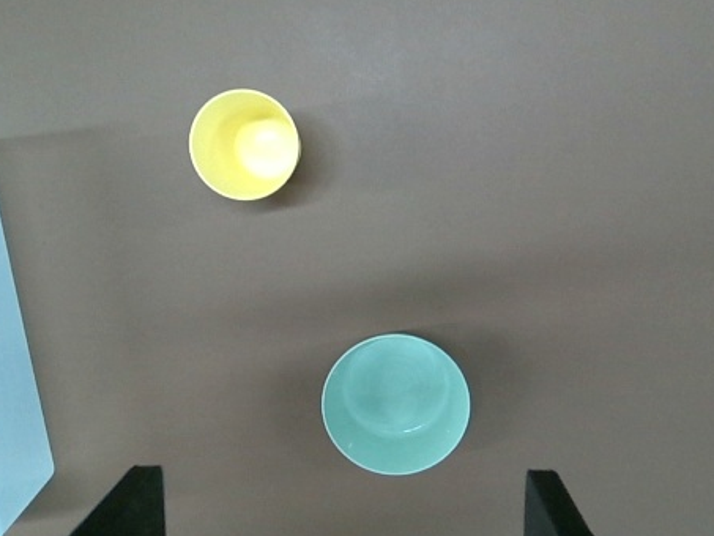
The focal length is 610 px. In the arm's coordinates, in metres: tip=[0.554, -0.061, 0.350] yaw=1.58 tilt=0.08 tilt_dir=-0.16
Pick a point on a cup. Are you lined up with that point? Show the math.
Cup: pixel (243, 134)
Where the gripper would land: (380, 249)
Offset right in the image ≈ -0.106 m
Offset up in the image ≈ 0.098 m
Image right, in the arm's axes = (cos(yaw), sin(yaw)) = (cos(1.58), sin(1.58)) = (-0.009, 1.000)
Image up, in the arm's axes = (-sin(yaw), cos(yaw)) = (-1.000, -0.009)
Move = offset right × image right + offset up × image up = -0.106 × (-0.009, 1.000) + 0.098 × (-1.000, -0.009) = (-0.097, -0.107) m
Target = tip + move = (0.554, -0.061) + (-0.097, -0.107) = (0.457, -0.168) m
Length of the move = √((-0.097)² + (-0.107)²) = 0.144 m
Lined up (within 0.02 m)? 0.144 ≥ 0.02, so no
